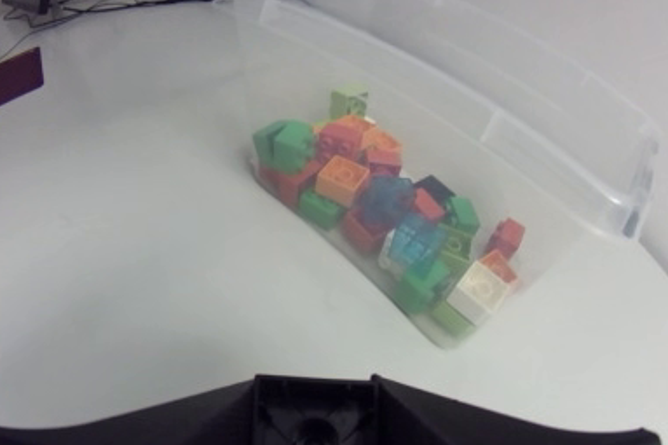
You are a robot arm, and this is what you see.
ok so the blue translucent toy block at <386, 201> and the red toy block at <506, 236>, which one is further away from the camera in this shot The blue translucent toy block.
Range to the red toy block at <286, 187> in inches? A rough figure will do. 12 inches.
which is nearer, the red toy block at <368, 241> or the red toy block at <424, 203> The red toy block at <424, 203>.
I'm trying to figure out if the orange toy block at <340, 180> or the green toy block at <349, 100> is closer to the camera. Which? The green toy block.
